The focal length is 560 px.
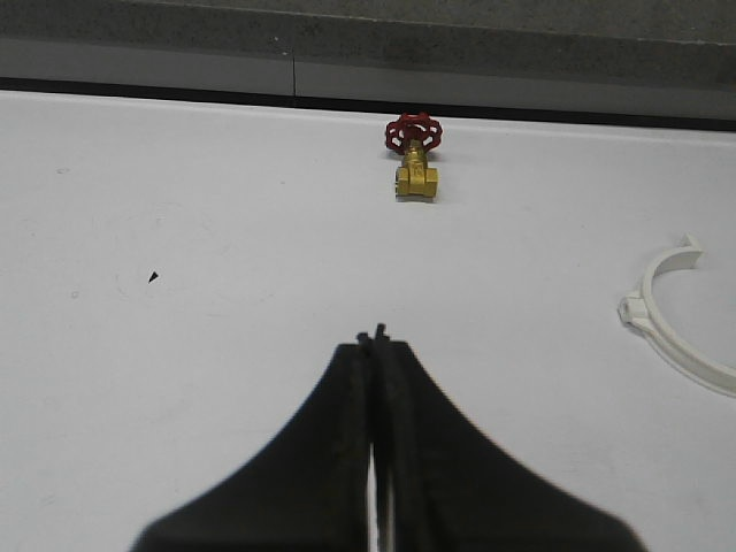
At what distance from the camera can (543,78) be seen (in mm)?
556

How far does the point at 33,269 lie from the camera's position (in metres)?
0.408

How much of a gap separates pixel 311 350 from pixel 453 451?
0.307 meters

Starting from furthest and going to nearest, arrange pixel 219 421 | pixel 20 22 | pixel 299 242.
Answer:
pixel 20 22 → pixel 299 242 → pixel 219 421

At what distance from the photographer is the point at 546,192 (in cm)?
51.1

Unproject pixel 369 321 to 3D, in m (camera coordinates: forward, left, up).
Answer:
(0.398, -0.001, -0.050)

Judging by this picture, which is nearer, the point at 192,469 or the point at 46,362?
the point at 192,469

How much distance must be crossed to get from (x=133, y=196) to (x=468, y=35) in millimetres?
325

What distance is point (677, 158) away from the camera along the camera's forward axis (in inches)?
22.09

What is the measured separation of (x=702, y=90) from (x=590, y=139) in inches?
4.66

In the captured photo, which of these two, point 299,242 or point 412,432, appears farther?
point 299,242

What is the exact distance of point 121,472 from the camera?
31.4 centimetres

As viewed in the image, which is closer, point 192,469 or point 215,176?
point 192,469

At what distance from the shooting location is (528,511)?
2.47 inches

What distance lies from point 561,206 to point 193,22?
1.198ft

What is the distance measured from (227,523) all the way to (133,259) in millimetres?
397

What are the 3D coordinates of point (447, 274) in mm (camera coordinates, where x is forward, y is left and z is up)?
(434, -61, -18)

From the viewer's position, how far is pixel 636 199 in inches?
20.15

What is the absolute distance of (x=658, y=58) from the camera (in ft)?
1.749

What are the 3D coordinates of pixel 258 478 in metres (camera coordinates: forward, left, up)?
(0.070, 0.014, -0.028)

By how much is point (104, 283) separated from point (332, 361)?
0.339m

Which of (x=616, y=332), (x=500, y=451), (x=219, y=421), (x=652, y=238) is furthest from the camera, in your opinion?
(x=652, y=238)

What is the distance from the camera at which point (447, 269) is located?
0.437 m
